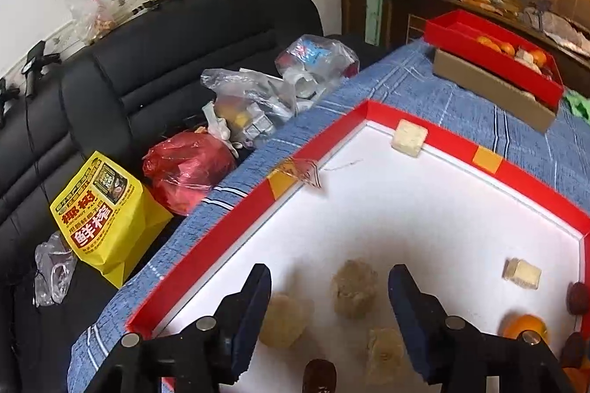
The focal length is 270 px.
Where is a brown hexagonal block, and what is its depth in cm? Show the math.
Position in the image: (354, 293)
Edge pixels: (333, 289), (377, 289)
Span in pixels = 377 - 333 = 44 px
Actual span ≈ 2.3 cm
Distance from the camera = focal length × actual span / span in pixels = 270 × 2.3 / 44 = 14.1 cm
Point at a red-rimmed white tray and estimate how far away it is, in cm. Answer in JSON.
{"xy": [455, 151], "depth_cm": 21.9}
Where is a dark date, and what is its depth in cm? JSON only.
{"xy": [319, 387], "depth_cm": 10.4}
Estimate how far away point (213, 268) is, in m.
0.152
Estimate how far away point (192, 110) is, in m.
0.751
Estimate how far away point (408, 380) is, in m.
0.118
